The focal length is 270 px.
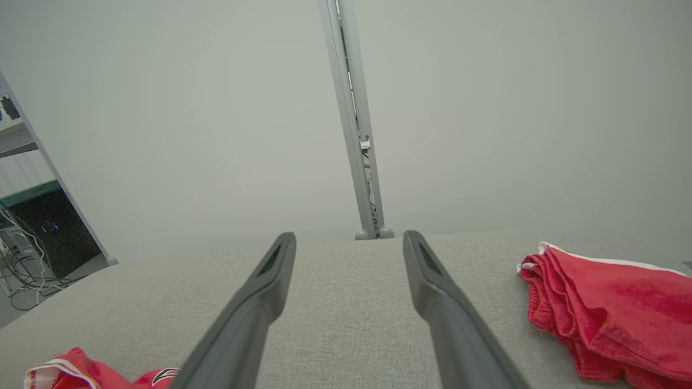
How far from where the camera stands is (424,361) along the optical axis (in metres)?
0.230

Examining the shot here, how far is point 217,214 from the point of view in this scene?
0.792 metres

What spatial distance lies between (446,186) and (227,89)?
1.879ft

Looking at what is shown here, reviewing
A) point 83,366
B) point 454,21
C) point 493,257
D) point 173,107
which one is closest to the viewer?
point 83,366

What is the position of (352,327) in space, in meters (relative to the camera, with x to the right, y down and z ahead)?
(0.009, 0.141, 0.277)

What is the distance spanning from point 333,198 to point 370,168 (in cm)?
13.0

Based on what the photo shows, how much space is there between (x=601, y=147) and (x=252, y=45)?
768 mm

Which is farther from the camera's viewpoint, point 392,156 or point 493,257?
point 392,156

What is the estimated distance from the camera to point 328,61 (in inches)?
22.17

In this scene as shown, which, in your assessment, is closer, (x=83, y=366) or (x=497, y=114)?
(x=83, y=366)

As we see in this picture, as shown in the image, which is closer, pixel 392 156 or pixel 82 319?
pixel 82 319

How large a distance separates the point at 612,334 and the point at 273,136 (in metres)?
0.653

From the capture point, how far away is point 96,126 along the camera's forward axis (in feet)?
2.357

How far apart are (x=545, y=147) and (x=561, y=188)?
0.368 ft

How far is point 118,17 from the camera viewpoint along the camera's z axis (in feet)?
1.893

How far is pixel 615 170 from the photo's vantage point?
540mm

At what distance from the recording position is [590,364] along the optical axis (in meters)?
0.189

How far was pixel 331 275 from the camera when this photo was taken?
0.370 metres

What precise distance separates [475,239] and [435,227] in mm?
313

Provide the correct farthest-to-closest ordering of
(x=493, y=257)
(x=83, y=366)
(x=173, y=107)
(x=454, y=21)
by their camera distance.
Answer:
(x=173, y=107)
(x=454, y=21)
(x=493, y=257)
(x=83, y=366)

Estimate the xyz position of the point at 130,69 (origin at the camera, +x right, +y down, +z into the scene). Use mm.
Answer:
(-524, -303, 631)

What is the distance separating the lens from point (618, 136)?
507 mm

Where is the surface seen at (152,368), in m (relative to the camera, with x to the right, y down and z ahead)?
(-0.205, 0.189, 0.275)
